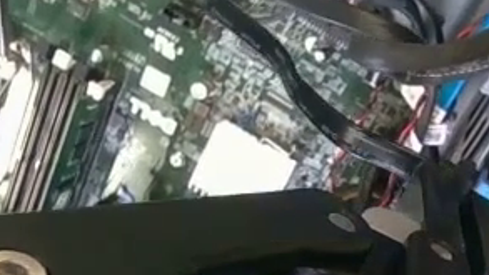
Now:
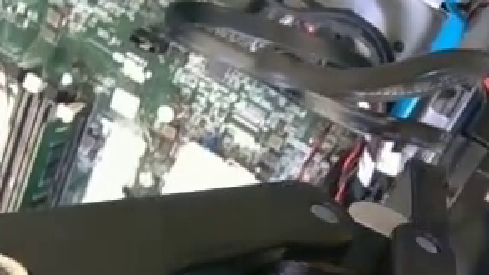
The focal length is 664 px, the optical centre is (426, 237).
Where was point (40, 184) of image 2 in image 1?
[69, 164]
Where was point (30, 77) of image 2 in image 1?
[60, 53]
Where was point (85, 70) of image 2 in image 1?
[115, 47]
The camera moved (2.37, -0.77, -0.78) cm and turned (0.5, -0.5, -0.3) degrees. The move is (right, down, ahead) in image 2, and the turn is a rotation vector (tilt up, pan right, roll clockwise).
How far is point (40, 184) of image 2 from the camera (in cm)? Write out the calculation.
Same point in image 1: (69, 164)
Lens distortion: small
Without the rotation = (69, 164) rotated by (-0.5, 0.5, 0.3) degrees = (77, 168)
Disparity in x = 77 − 40 = 37 px
Pixels from centre = 77 − 426 = -349 px
Depth = (focal length × move right − pixels from centre × move ahead) / disparity = (664 × 2.37 − (-349) × (-0.78)) / 37 = (1573.68 − 272.22) / 37 = 1301.46 / 37 = 35.2 cm
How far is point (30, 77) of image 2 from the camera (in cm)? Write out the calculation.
Same point in image 1: (60, 53)
Lens distortion: too large to triangulate
Depth ≈ 33.0 cm
